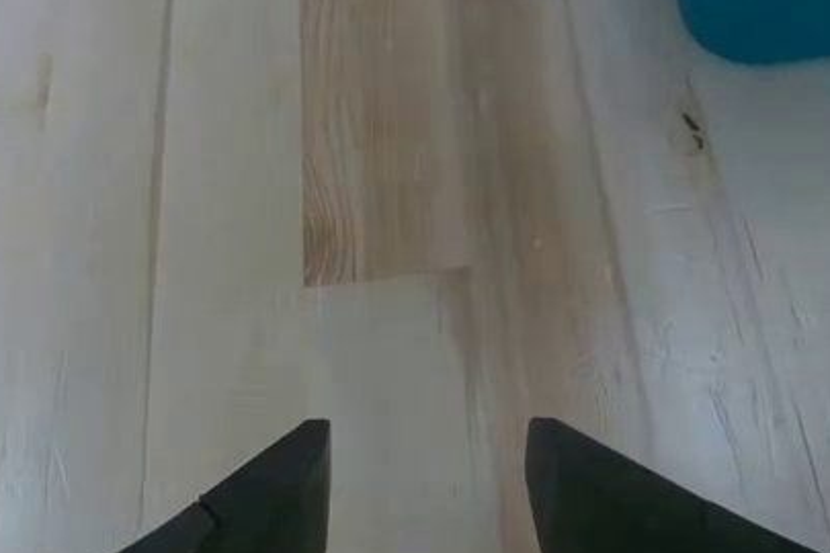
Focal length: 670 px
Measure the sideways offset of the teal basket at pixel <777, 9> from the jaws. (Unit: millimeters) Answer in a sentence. Compared with the fingertips, the teal basket at pixel <777, 9> sits off to the side by 81 millimeters to the right.
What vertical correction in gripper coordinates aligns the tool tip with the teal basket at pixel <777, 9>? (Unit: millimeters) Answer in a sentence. In the gripper frame, the vertical correction needed to align with the teal basket at pixel <777, 9> is 71 millimeters up.
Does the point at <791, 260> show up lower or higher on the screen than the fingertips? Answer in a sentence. The point at <791, 260> is higher in the shot.
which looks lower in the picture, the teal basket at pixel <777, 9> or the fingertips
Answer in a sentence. The fingertips are lower in the picture.
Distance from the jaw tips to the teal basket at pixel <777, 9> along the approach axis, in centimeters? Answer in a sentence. For the fingertips to be even with the teal basket at pixel <777, 9>, the arm must advance 7.0 centimeters.
